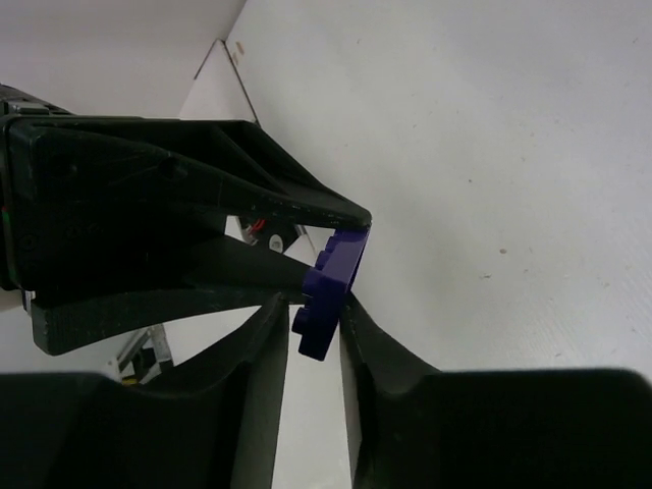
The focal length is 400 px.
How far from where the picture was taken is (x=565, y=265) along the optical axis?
12.29 inches

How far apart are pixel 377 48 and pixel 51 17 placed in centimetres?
44.7

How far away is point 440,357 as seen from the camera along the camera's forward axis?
39.4 cm

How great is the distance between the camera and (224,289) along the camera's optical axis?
0.554 ft

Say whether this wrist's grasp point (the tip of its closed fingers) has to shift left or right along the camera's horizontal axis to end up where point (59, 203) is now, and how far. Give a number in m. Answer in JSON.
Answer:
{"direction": "left", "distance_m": 0.078}

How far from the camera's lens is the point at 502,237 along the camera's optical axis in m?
0.347

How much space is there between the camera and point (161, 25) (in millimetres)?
604

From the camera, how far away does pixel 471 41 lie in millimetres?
361

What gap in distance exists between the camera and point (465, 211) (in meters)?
0.372

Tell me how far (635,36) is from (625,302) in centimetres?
18.6

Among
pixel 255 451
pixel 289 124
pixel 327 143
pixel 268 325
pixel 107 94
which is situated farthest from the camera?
pixel 107 94

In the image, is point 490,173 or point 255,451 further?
point 490,173

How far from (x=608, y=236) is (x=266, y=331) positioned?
0.293m

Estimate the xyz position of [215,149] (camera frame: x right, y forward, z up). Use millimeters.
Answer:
(-50, 177, 43)

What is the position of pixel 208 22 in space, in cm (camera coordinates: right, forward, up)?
(-18.9, 63.0, 35.5)

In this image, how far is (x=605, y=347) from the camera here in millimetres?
295

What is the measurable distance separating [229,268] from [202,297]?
21 millimetres

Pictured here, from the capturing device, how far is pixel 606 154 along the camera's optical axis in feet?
0.952

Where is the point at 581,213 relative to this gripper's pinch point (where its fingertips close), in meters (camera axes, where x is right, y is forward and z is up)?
(0.198, 0.154, 0.045)

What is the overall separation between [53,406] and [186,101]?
81.1cm

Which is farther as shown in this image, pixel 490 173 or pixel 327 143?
pixel 327 143

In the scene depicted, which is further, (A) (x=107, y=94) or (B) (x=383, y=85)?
(A) (x=107, y=94)

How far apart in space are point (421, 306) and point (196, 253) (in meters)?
0.274

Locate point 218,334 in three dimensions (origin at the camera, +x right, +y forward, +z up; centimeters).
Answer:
(-19.4, 71.1, -15.4)

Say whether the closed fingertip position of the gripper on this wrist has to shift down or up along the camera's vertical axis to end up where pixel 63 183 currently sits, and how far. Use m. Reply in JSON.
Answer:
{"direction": "up", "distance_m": 0.039}

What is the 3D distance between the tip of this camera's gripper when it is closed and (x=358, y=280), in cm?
32.3

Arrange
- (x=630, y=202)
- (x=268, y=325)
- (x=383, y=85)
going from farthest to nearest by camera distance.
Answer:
1. (x=383, y=85)
2. (x=630, y=202)
3. (x=268, y=325)
